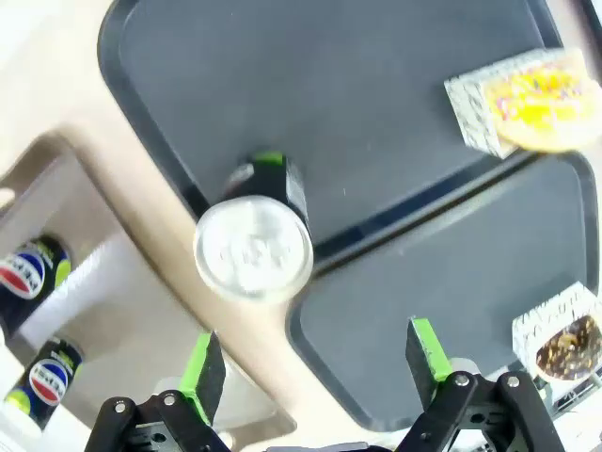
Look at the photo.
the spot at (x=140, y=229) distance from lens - 261 mm
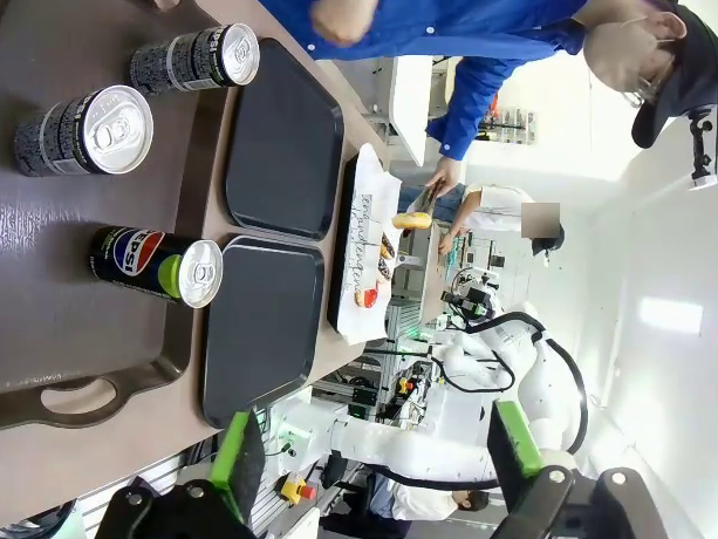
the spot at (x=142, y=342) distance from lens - 389 mm
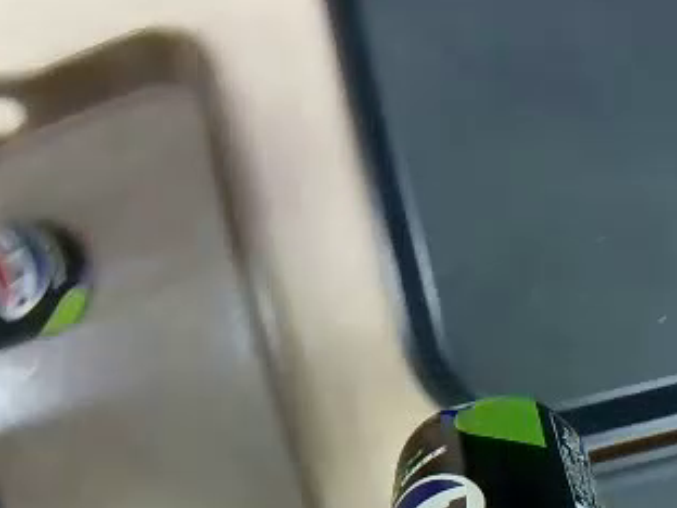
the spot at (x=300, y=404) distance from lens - 337 mm
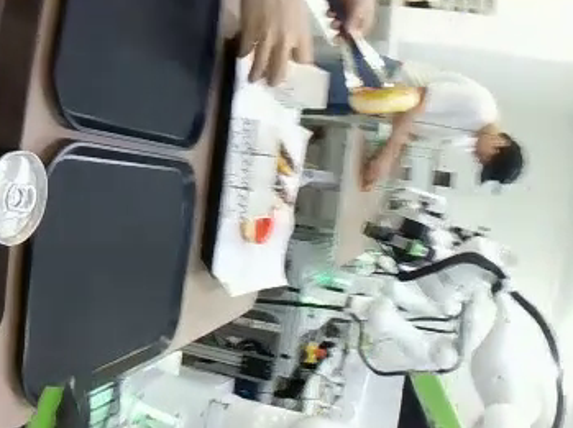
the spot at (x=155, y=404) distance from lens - 1071 mm
